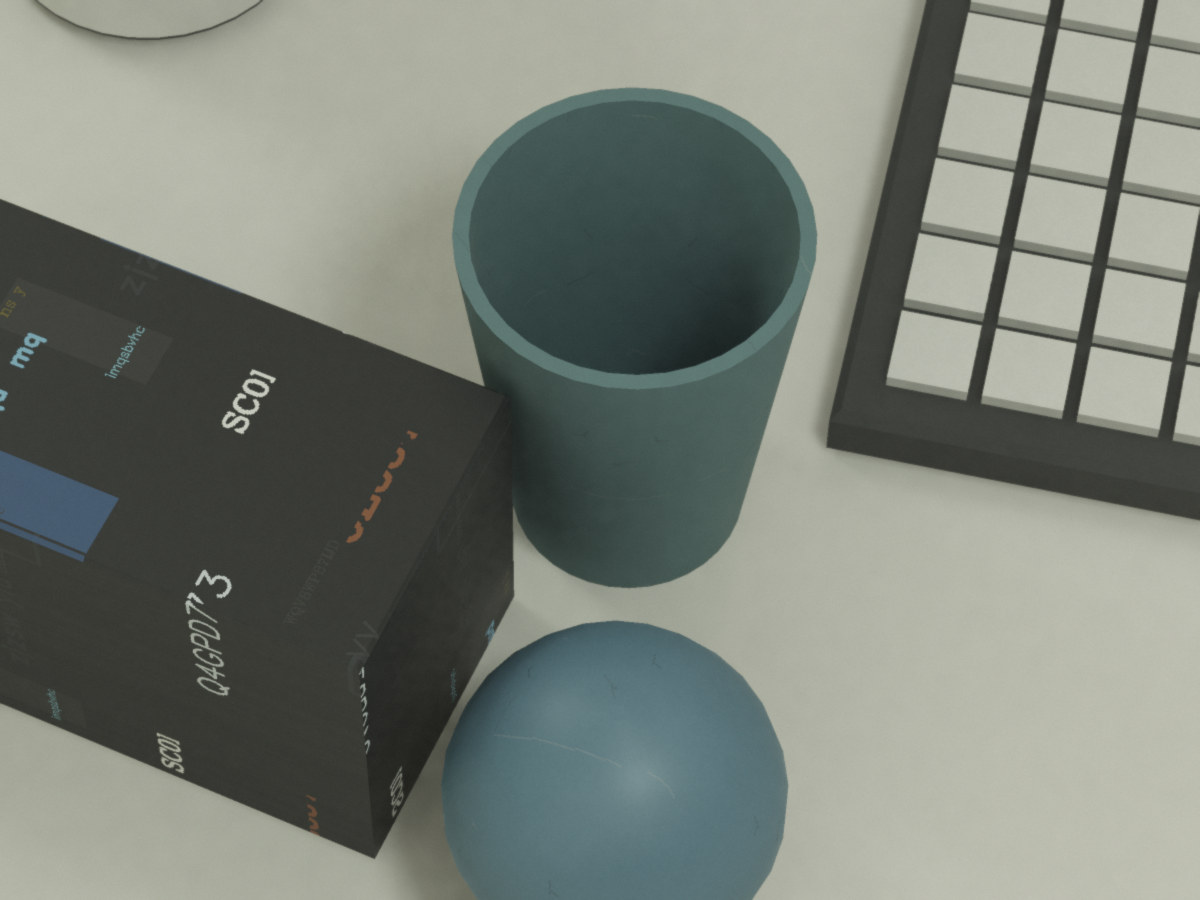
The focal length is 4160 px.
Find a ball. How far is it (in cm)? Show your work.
Position in the image: (614, 773)
Opposite edges: (445, 760), (784, 760)
Span in pixels = 784 − 445 = 339 px
Actual span ≈ 6.1 cm
Depth = focal length × actual span / span in pixels = 4160 × 6.1 / 339 = 74.9 cm
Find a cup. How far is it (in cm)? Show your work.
Position in the image: (633, 288)
Opposite edges: (460, 284), (779, 380)
Span in pixels = √((779 − 460)² + (380 − 284)²) = 333 px
Actual span ≈ 6.2 cm
Depth = focal length × actual span / span in pixels = 4160 × 6.2 / 333 = 77.5 cm
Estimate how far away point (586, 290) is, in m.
0.80
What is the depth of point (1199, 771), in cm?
79.1
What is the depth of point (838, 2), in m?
0.89
